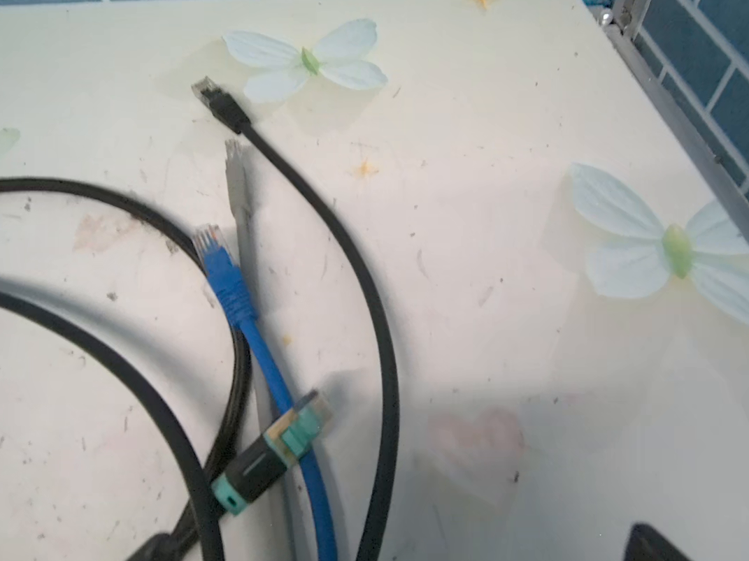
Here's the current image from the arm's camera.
In a depth map from this camera where larger values mean farther, would the teal-banded plug at pixel [275, 451] have a smaller value than the grey plug at pixel [237, 179]? -> yes
Which of the blue plug at pixel [224, 273] or the teal-banded plug at pixel [275, 451] leaves more empty space between itself and the top of the image? -> the teal-banded plug
In a Cartesian frame with y pointing up over the image, would subtracting the y of the black plug at pixel [221, 102] from the y of the blue plug at pixel [224, 273] give a negative or positive number? -> negative
Would the grey plug at pixel [237, 179] need a longer hook than the teal-banded plug at pixel [275, 451] to pull it in to the camera? -> yes
If this photo were flipped upside down, would the teal-banded plug at pixel [275, 451] appear below the black plug at pixel [221, 102]? -> no
